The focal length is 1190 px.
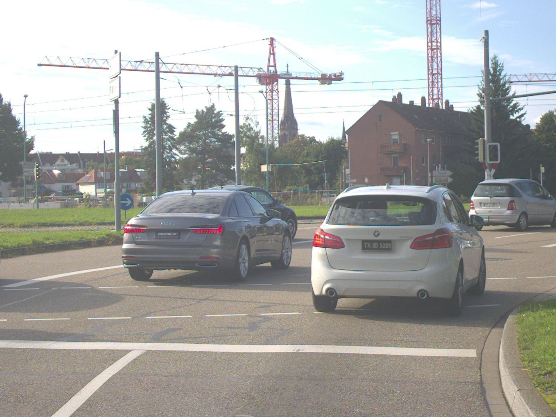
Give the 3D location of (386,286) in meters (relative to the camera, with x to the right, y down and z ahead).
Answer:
(1.22, 0.87, 13.33)

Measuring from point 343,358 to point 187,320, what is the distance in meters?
3.34

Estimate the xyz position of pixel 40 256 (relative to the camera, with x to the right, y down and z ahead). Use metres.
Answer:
(-5.04, 1.01, 25.37)

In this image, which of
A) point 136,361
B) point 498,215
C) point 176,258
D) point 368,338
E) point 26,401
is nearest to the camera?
point 26,401

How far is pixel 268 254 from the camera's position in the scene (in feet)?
65.0

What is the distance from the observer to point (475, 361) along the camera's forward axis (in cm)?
1067

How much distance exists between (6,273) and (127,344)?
9.80 m

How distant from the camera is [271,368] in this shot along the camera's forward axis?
10.1m

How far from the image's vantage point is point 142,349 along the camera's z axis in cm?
1121

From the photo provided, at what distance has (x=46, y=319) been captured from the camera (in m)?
13.7

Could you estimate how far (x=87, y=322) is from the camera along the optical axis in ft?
44.2

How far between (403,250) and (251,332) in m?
2.08

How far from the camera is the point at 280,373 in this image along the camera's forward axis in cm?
984

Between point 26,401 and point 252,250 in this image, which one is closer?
point 26,401

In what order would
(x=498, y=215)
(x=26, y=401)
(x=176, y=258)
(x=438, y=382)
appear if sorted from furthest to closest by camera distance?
(x=498, y=215), (x=176, y=258), (x=438, y=382), (x=26, y=401)

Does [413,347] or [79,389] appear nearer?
[79,389]

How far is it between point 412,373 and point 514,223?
25099 millimetres

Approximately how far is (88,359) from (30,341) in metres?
1.39

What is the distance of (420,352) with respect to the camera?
11059 mm

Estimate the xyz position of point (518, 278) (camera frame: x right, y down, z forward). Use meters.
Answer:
(3.95, 1.14, 19.45)

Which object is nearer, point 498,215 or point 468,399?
point 468,399

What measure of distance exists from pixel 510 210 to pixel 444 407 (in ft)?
87.0

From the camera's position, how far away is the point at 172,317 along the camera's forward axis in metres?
14.0
